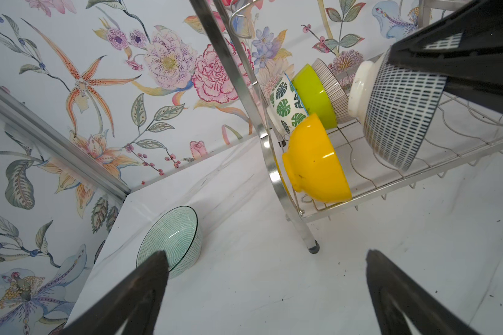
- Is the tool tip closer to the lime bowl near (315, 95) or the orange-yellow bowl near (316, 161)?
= orange-yellow bowl
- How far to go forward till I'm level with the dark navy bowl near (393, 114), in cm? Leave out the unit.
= 7.6
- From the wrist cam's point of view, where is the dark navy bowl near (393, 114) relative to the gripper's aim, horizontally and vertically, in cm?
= 9.0 right / 4.2 up
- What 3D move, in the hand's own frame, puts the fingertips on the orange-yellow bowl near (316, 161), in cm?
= 5.5 right / 2.4 down / 12.7 forward
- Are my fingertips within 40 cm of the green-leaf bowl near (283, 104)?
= Yes
